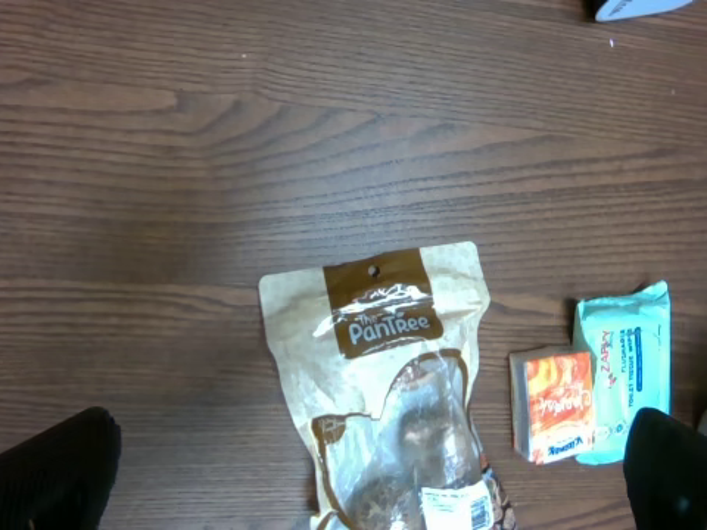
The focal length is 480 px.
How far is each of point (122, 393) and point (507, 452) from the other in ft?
0.897

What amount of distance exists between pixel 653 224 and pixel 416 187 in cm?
19.6

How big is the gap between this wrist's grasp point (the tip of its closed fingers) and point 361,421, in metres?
0.235

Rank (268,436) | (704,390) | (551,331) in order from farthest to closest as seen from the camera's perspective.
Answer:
(704,390), (551,331), (268,436)

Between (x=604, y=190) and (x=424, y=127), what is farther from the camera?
(x=604, y=190)

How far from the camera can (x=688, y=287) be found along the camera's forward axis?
0.377 meters

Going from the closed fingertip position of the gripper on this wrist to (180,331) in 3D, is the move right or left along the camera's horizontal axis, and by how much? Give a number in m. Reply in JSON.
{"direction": "left", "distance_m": 0.112}

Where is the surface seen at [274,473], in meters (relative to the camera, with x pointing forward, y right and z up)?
(0.325, -0.053, -0.142)

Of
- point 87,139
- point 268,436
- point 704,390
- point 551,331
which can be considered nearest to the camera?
point 87,139

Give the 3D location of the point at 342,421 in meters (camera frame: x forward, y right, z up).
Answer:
(0.319, -0.007, -0.104)

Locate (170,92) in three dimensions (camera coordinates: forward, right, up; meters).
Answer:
(0.303, -0.115, 0.109)

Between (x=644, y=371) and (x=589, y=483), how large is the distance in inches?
3.95

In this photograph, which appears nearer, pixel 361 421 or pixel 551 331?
pixel 361 421

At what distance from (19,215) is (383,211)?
226mm

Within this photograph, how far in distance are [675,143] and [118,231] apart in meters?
0.413

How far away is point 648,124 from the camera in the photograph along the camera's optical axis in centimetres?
36.4

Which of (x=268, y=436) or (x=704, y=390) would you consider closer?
(x=268, y=436)

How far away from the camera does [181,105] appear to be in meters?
0.305

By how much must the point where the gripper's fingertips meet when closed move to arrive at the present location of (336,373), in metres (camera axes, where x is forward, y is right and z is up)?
(0.209, -0.012, -0.035)

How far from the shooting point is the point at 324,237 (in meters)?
0.324

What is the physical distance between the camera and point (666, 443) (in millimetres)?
76

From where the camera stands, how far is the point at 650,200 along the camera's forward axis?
0.367 metres

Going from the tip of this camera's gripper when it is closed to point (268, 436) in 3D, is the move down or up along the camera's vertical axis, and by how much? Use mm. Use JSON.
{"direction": "down", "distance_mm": 82}

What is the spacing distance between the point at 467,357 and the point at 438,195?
11.5 cm

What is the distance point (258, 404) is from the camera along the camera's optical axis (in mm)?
321

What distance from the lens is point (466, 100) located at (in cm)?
33.8

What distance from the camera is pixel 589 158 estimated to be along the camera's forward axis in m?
0.356
